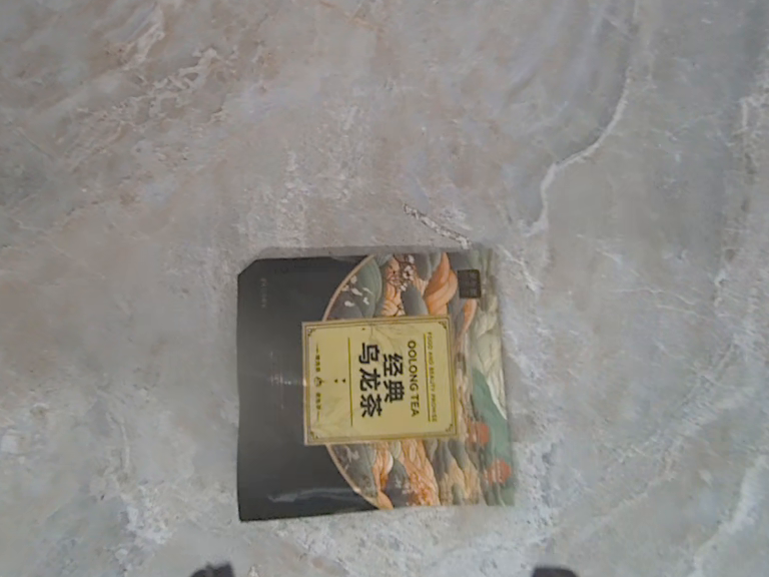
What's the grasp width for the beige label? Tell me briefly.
Around 50 millimetres across.
